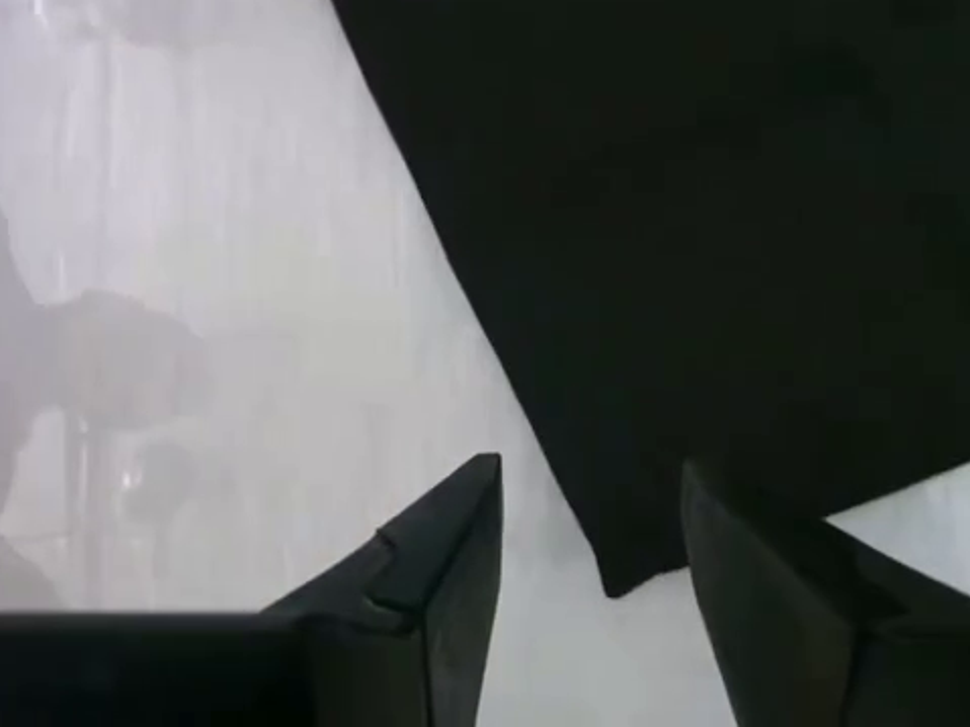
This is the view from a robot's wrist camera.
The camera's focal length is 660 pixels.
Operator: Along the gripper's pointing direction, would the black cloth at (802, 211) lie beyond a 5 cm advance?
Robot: yep
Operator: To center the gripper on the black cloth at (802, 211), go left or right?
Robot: right
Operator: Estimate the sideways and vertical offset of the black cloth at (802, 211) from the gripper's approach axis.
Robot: right: 6.1 cm; up: 3.2 cm
